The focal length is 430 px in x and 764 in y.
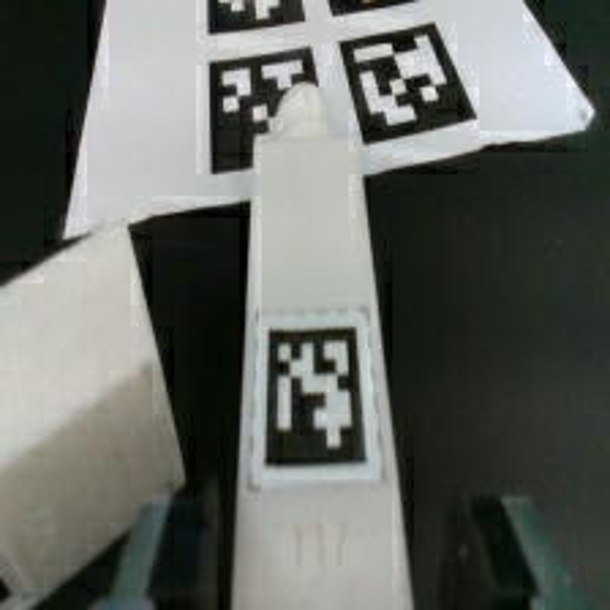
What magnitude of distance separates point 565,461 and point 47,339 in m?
0.131

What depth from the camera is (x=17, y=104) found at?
19.0 centimetres

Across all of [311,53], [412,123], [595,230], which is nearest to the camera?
[595,230]

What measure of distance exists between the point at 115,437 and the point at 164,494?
0.021 meters

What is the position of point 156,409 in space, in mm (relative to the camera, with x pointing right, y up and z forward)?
(-36, -14, 100)

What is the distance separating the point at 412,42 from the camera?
0.207 meters

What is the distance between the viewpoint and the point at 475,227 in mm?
155

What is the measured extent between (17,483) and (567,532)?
127mm

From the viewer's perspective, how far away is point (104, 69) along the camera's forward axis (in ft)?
0.659

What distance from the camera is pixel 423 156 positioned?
0.565ft

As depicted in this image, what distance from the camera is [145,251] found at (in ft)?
0.499

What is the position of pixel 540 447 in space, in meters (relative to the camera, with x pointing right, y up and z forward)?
(0.064, -0.023, 0.119)

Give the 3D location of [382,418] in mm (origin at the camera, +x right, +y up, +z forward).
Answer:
(15, -14, 88)

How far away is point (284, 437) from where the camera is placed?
0.284ft

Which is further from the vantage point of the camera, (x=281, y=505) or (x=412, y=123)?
(x=412, y=123)

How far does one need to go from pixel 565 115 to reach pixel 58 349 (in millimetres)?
192

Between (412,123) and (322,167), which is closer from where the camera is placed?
(322,167)

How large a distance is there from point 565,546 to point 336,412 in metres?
0.065

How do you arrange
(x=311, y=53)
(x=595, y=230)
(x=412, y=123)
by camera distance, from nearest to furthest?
(x=595, y=230) < (x=412, y=123) < (x=311, y=53)

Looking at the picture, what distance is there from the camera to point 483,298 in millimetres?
142

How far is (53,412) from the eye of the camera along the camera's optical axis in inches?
3.49

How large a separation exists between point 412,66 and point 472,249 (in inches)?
2.77

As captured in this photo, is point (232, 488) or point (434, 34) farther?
point (434, 34)
